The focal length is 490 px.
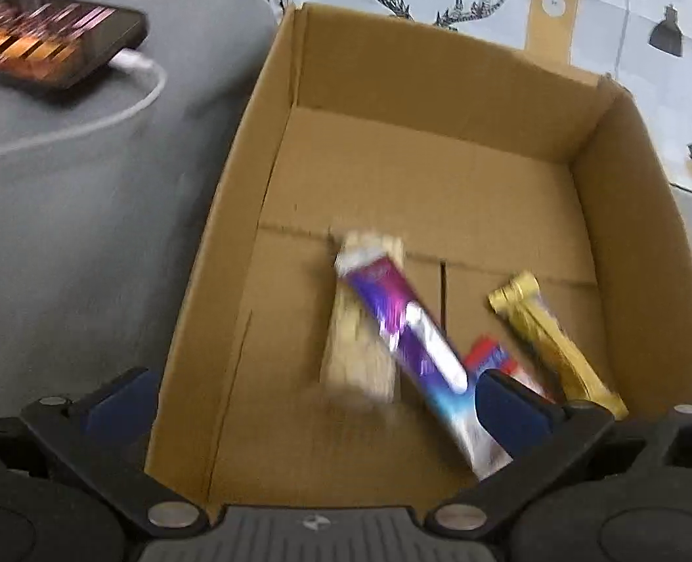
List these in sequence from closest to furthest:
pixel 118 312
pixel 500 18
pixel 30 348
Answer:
1. pixel 30 348
2. pixel 118 312
3. pixel 500 18

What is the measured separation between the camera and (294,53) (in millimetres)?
347

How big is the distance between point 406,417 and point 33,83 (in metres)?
0.272

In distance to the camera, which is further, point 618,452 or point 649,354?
point 649,354

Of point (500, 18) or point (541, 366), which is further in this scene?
point (500, 18)

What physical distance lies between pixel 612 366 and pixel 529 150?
0.669 ft

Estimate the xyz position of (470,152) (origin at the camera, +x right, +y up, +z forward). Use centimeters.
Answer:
(11.0, 11.1, 40.8)

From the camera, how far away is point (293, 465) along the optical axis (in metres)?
0.258

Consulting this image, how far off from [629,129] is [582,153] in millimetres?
69

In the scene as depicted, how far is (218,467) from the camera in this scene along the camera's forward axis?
9.84 inches

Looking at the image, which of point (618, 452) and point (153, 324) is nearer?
point (618, 452)

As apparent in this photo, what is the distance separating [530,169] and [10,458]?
1.403 ft

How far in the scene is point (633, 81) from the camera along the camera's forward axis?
50.2cm

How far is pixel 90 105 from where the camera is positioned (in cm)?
20.2

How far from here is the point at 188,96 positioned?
0.259m

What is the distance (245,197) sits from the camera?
0.907 ft

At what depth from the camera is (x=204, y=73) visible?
27.4cm

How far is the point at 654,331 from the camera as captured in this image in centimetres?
27.7

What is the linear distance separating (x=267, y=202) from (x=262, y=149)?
0.045m

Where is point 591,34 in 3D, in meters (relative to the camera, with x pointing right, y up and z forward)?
(0.306, 0.295, 0.488)

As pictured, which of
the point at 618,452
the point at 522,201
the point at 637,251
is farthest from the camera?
the point at 522,201

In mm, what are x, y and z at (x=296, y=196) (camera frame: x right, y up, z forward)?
(-36, 61, 352)

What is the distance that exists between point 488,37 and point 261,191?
36.9cm
